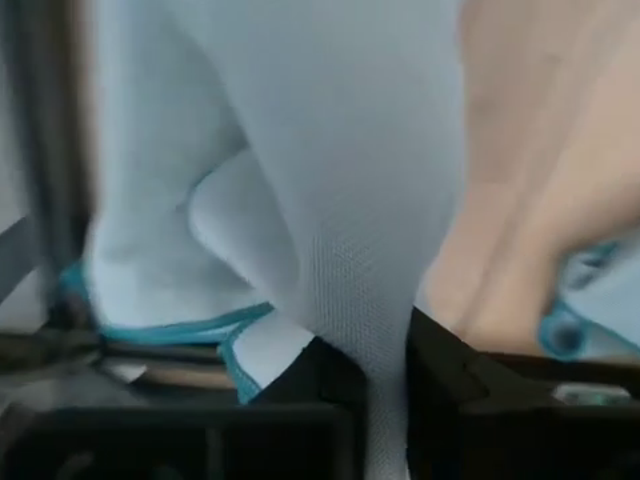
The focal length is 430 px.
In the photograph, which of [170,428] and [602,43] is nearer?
[170,428]

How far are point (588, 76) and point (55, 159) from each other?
24.5cm

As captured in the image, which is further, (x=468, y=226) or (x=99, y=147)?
(x=468, y=226)

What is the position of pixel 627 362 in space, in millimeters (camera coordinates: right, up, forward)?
(198, -79, 267)

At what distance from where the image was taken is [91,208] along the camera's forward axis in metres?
0.212

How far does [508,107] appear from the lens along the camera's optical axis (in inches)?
7.71

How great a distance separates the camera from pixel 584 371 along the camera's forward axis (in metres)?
0.272

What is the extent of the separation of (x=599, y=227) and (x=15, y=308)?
0.319m

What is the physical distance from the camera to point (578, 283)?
22.1cm

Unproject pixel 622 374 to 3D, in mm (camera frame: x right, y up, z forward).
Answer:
(199, -88, 273)

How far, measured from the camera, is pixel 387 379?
8.0cm

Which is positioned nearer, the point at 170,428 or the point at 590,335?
the point at 170,428

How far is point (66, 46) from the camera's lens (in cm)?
17.6

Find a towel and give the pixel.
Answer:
(347, 200)

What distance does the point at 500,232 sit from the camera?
0.757 ft

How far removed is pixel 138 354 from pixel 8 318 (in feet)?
0.221

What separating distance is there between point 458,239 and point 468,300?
46 mm

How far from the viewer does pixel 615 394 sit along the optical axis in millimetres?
277
